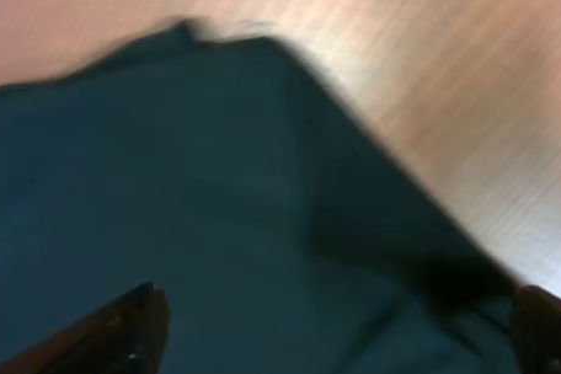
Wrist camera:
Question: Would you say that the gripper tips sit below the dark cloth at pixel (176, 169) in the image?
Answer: Yes

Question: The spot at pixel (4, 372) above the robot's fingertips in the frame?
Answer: No

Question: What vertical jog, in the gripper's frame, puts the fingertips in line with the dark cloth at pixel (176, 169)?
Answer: Down: 2.8 centimetres

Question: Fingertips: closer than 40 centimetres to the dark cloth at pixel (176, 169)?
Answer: Yes

